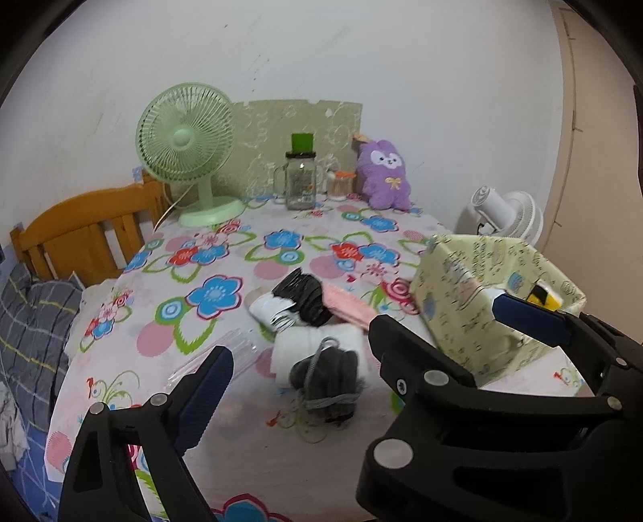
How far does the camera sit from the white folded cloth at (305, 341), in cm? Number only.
23.3
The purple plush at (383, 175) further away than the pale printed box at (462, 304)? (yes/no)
yes
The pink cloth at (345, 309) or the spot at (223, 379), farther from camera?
pink cloth at (345, 309)
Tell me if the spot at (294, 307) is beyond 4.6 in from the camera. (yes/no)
yes
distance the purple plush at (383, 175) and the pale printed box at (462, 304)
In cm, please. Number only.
47.9
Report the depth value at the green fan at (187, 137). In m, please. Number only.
0.348
